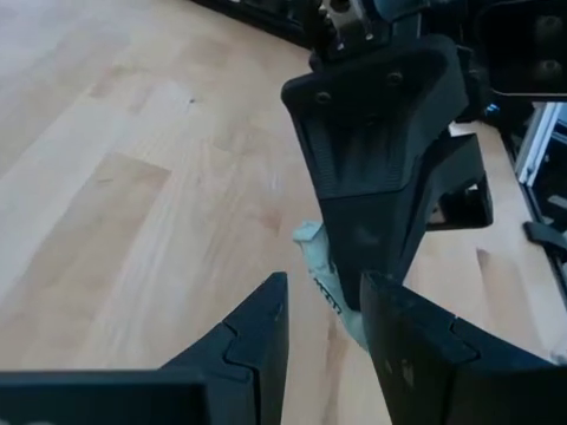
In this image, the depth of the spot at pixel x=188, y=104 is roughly 346 mm.
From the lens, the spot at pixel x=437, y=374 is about 63 mm away.
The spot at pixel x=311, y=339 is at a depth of 244 mm.
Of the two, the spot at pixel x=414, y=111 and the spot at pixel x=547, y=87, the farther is the spot at pixel x=547, y=87.
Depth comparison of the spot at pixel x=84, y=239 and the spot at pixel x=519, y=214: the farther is the spot at pixel x=519, y=214.
